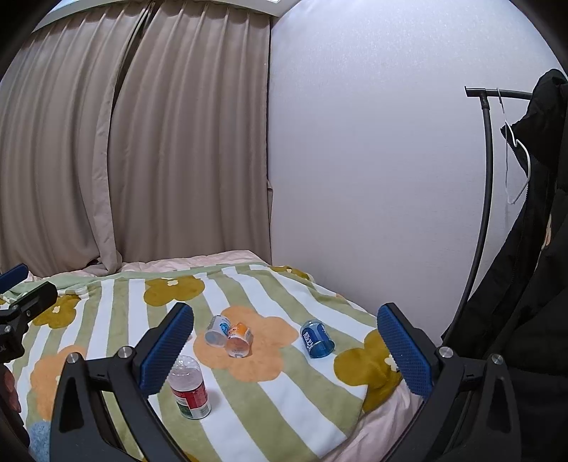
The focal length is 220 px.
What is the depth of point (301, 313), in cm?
64.2
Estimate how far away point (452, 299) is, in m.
0.503
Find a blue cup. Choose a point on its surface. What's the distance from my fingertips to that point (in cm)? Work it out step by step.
Where the fingertips would meet: at (285, 303), depth ≈ 12.9 cm
Blue cup: at (317, 338), depth ≈ 48.1 cm
Forward = object depth - fingertip depth = 48.1 - 12.9 = 35.2 cm
Right of the fingertips ≈ 8.0 cm
Down from the fingertips ≈ 19.2 cm
Distance = sqrt(forward^2 + right^2 + down^2) = sqrt(35.2^2 + 8.0^2 + 19.2^2) = 40.9 cm
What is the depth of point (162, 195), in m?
1.026
